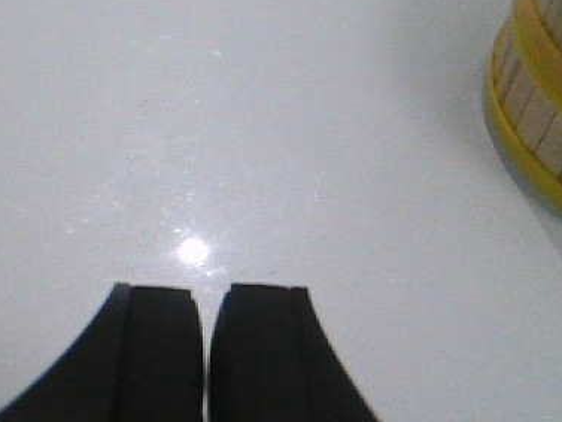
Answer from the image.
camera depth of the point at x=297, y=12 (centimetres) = 48.4
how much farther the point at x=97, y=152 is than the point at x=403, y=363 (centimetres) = 5.7
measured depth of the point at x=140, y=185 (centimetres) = 39.5
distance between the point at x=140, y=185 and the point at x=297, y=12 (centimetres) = 17.2
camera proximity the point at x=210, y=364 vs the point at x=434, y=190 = point at x=210, y=364
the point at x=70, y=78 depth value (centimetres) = 43.7
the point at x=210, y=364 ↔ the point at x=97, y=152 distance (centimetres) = 32.7
